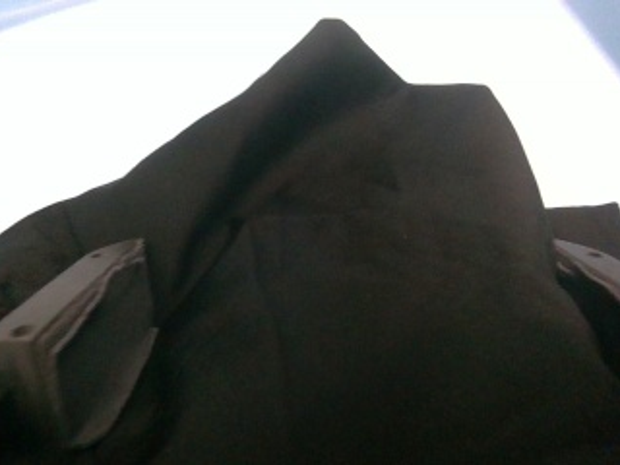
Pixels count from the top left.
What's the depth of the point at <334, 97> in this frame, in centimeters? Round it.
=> About 10 centimeters.
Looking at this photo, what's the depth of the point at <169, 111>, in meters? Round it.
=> About 0.12 meters from the camera.
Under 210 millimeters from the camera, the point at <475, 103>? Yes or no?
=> Yes
